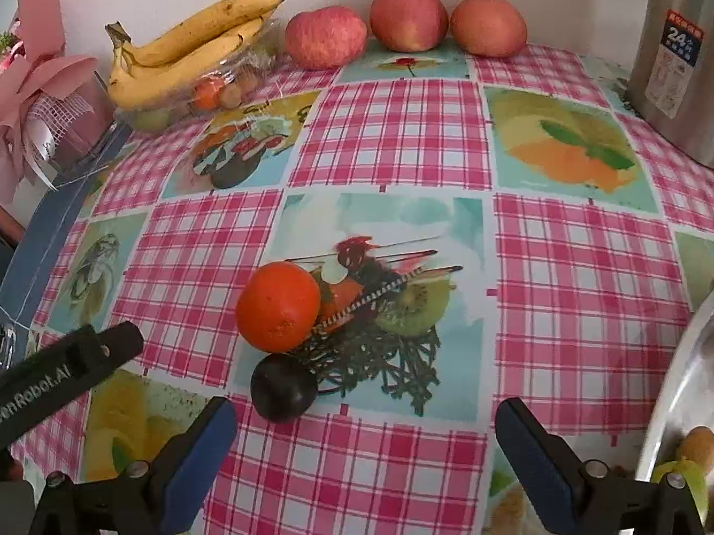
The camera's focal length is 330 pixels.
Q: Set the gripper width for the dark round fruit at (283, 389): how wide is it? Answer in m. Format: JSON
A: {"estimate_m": 0.026}
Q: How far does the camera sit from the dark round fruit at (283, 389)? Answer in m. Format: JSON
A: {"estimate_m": 0.122}
